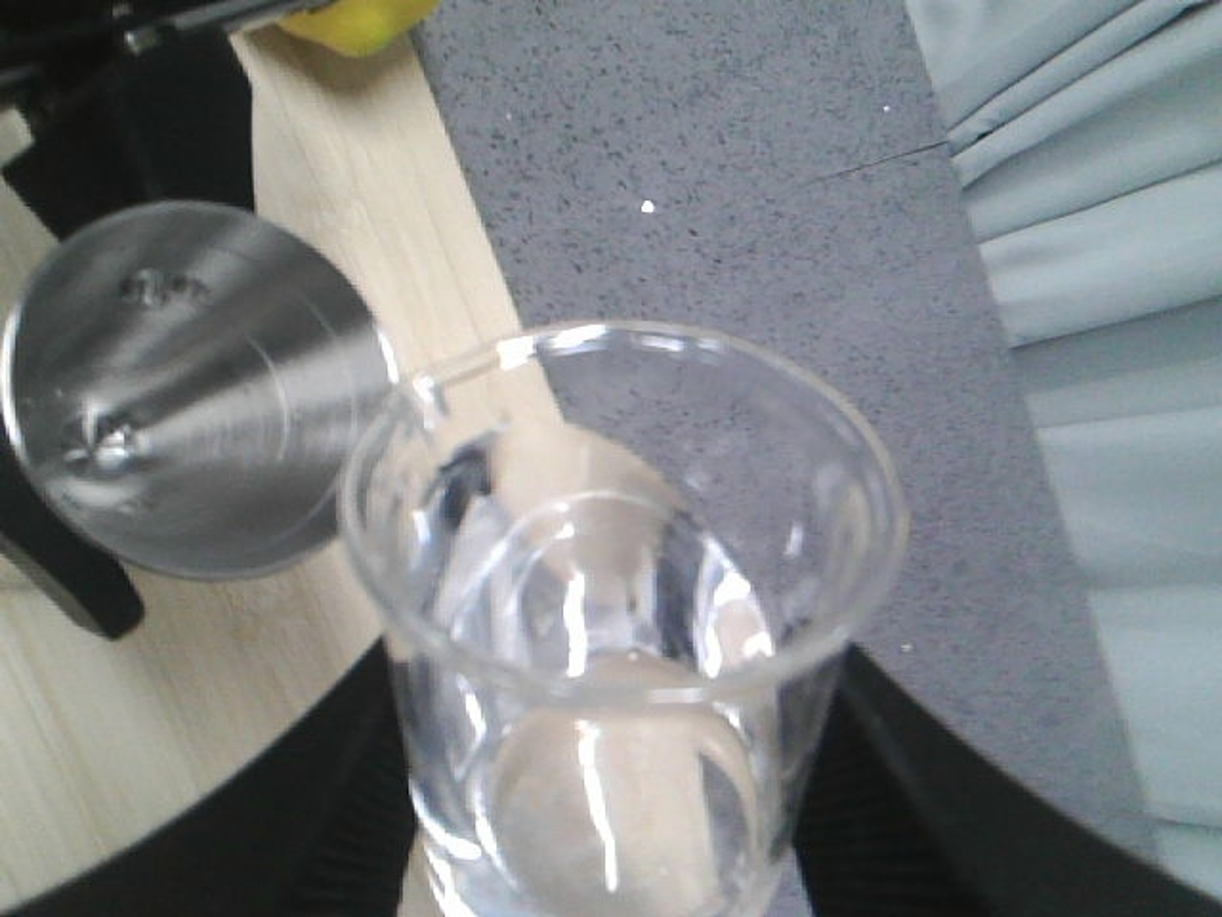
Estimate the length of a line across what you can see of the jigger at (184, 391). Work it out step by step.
Real size ≈ 4.5 cm
Edges: (120, 557), (254, 216)
Size in the image = sqrt((254 - 120)^2 + (557 - 216)^2) = 366 px
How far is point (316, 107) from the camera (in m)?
0.263
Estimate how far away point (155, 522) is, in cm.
11.5
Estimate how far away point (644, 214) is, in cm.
36.2
